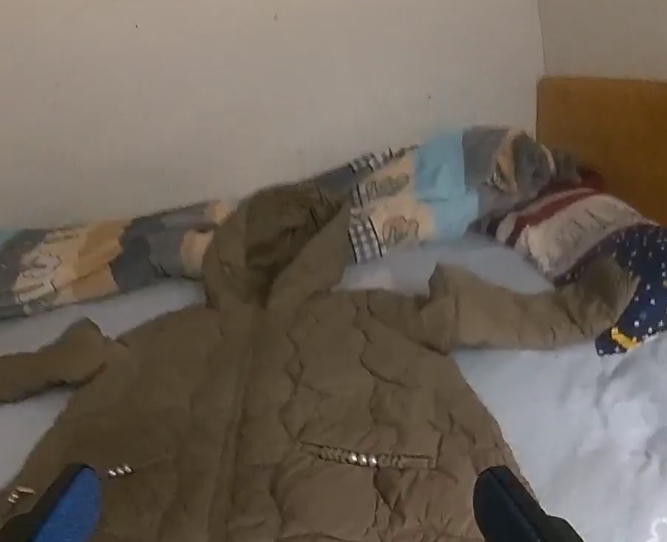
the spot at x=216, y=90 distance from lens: 134.9 centimeters.
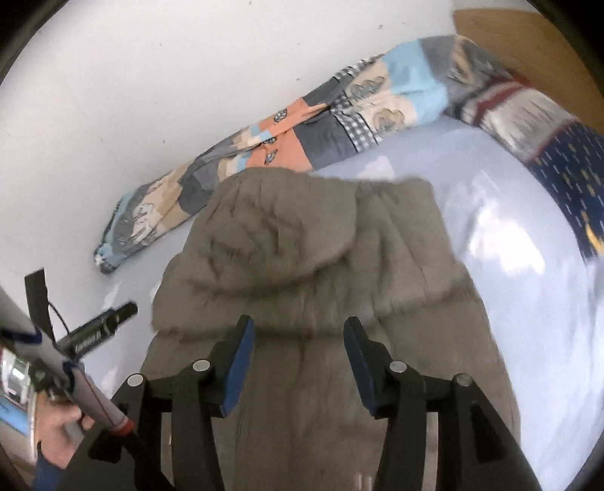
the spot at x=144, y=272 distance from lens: 65.2 centimeters.
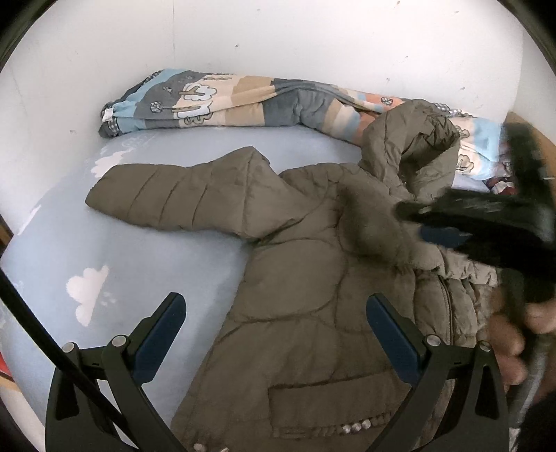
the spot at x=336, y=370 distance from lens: 16.1 centimeters.
